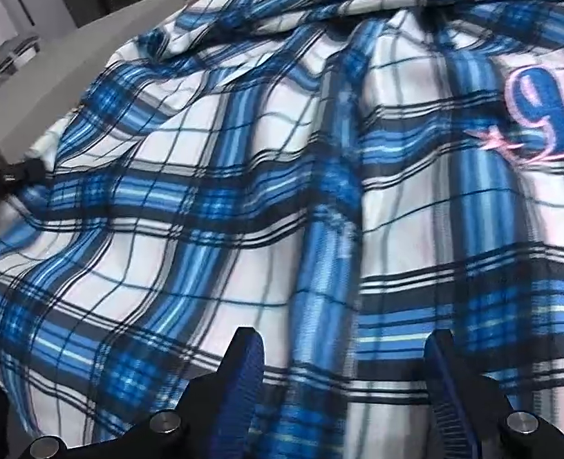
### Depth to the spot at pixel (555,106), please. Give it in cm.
15.7 cm

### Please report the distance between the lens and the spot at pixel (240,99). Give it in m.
0.222 m

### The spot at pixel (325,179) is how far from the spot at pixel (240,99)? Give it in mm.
87 mm

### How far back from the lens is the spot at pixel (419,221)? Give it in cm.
14.9 cm

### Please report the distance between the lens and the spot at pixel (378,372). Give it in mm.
124 mm

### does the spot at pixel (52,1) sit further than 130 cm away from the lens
yes

